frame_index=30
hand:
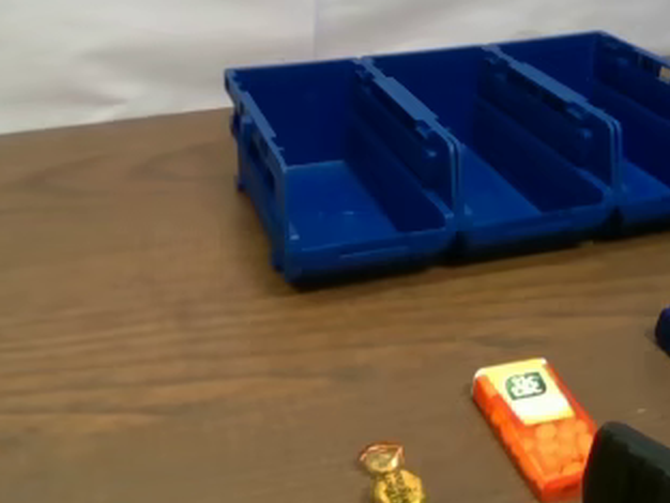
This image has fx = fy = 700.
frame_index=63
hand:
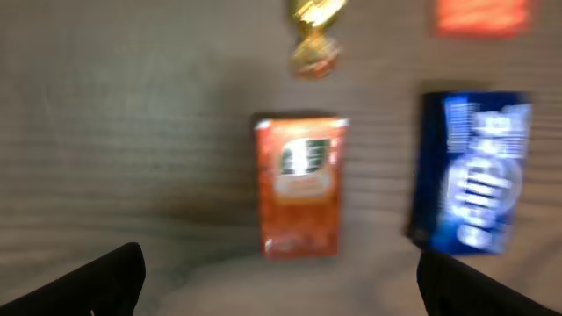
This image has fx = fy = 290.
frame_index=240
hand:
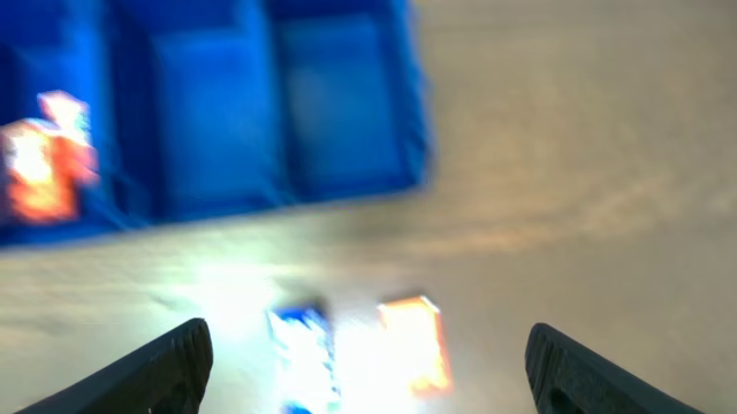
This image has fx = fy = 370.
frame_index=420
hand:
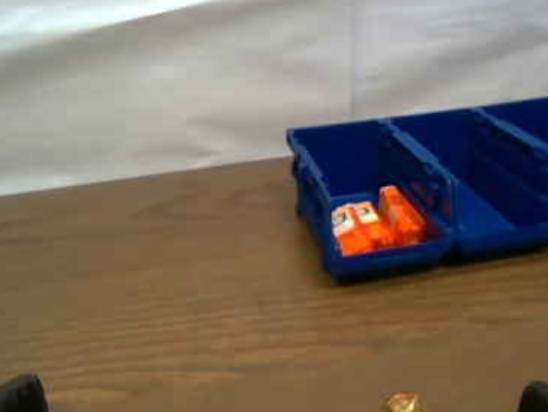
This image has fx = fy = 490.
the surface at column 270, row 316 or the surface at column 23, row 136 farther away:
The surface at column 23, row 136.
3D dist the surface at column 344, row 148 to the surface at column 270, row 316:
20.2 cm.
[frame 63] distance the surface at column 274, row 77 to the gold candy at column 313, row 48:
2.3 cm.
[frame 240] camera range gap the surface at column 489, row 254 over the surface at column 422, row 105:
6.9 cm.
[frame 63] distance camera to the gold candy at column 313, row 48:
13.4 cm.
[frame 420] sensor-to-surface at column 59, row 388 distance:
31.9 cm.
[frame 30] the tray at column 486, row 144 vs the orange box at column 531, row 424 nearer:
The orange box.
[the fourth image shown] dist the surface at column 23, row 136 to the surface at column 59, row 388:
34.9 cm.
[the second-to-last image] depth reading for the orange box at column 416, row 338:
29.1 cm.
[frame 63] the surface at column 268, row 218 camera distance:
13.7 cm.
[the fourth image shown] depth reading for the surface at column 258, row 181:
57.7 cm.
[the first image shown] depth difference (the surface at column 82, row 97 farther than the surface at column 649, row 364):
18.9 cm.
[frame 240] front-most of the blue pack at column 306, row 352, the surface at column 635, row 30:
The blue pack at column 306, row 352.
